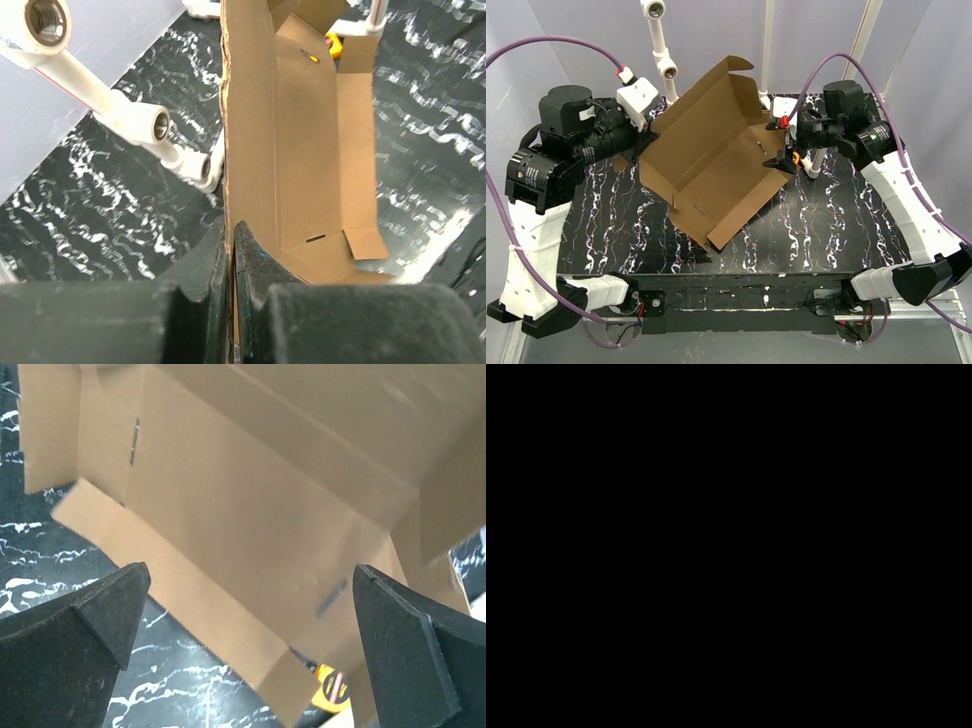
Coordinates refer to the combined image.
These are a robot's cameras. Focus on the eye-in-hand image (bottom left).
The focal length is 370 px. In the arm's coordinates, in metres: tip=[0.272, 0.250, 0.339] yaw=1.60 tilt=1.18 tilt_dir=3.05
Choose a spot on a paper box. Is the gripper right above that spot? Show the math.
Paper box: at (263, 474)
Spot straight below the gripper: (184, 613)
Gap right in the image ≈ 0.047 m
Gap up in the image ≈ 0.108 m
Image right, in the arm's axes = (cos(yaw), sin(yaw)) = (cos(1.60), sin(1.60)) = (-0.029, 1.000)
Image up, in the arm's axes = (-sin(yaw), cos(yaw)) = (-1.000, -0.029)
Move = gap right × image right + gap up × image up = 0.047 × (-0.029, 1.000) + 0.108 × (-1.000, -0.029) = (-0.109, 0.044) m
Target = tip + move = (0.272, 0.250) + (-0.109, 0.044) = (0.163, 0.294) m
Length of the move = √((-0.109)² + 0.044²) = 0.118 m
Lined up (within 0.02 m)? 0.118 ≥ 0.02, so no
